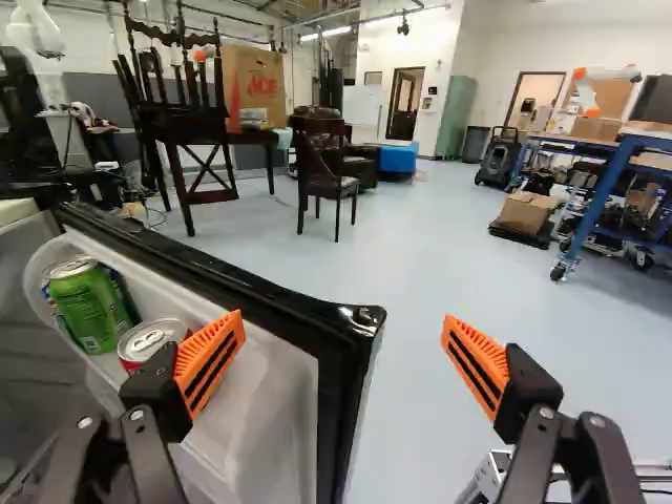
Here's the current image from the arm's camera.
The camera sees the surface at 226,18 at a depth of 5.92 m.
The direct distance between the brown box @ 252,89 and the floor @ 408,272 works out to 2.07 m.
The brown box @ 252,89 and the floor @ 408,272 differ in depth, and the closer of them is the floor.
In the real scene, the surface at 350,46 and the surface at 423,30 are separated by 2.08 m, point to point.
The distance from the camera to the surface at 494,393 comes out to 0.12 m.
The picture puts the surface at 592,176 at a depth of 3.22 m.
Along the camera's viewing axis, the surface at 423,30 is 5.74 m out.
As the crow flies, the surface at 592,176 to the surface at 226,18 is 8.26 m.
